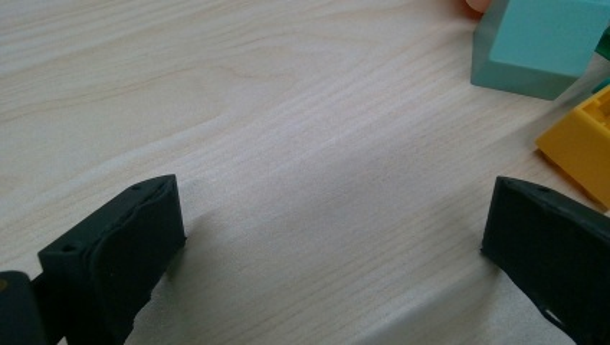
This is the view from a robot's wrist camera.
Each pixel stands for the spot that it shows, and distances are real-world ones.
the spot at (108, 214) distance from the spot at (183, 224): 2.9 centimeters
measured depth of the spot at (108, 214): 6.5 centimeters
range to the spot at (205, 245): 9.6 centimeters
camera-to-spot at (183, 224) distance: 9.2 centimeters
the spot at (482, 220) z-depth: 9.9 centimeters
